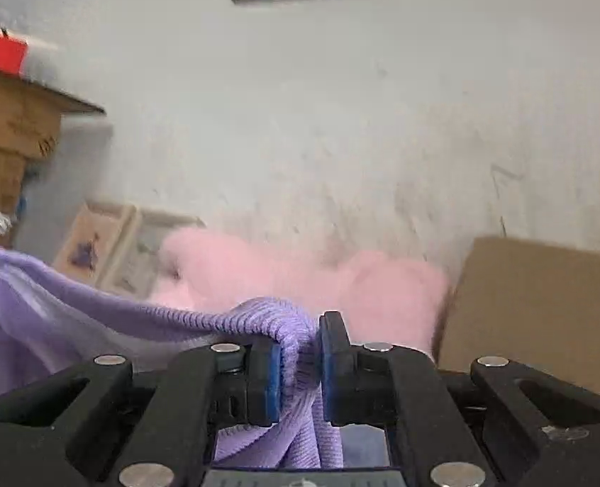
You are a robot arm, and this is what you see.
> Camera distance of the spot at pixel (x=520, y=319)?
Around 3.0 feet.
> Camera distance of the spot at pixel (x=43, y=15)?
Around 6.0 feet.
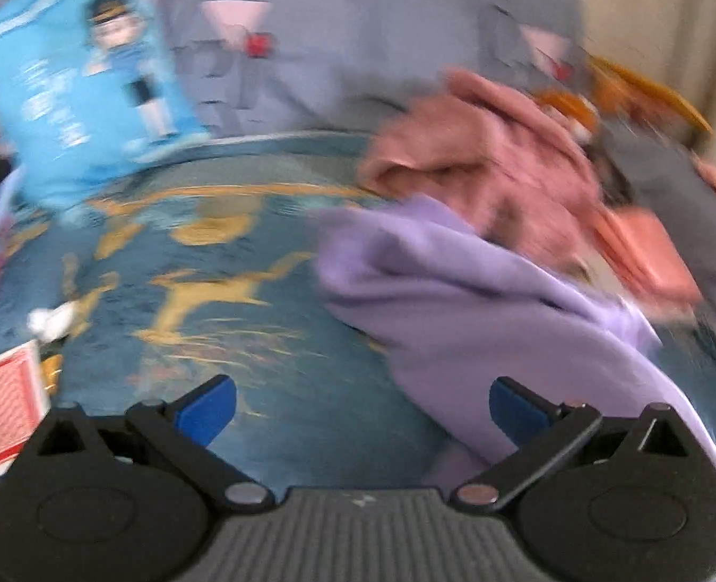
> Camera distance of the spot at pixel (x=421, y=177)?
Around 1.7 feet.
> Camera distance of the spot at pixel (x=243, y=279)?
Around 1.3 feet.
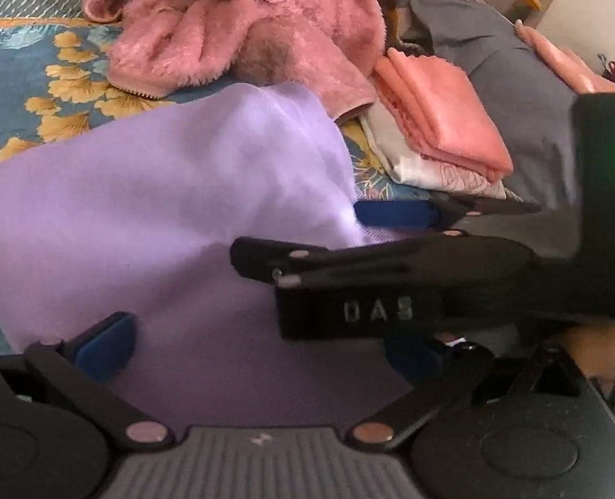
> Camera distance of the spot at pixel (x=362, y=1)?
Around 1.3 feet.
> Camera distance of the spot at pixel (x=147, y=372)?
Around 0.4 feet.
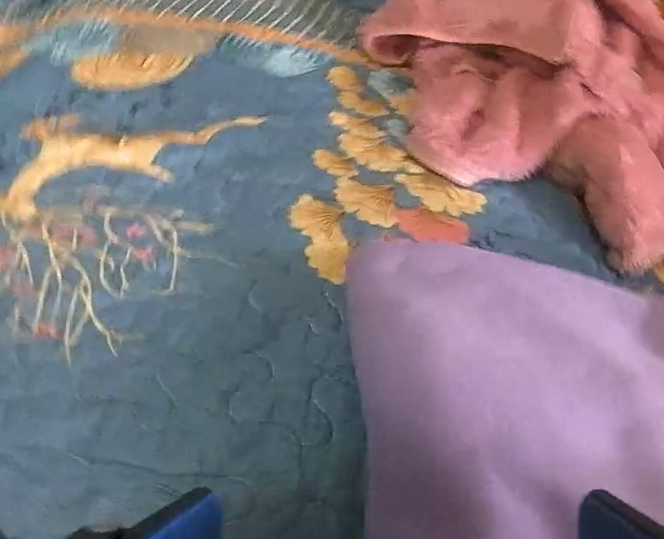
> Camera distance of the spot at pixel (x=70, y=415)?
Around 0.8 feet.
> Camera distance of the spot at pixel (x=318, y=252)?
Around 1.1 feet.
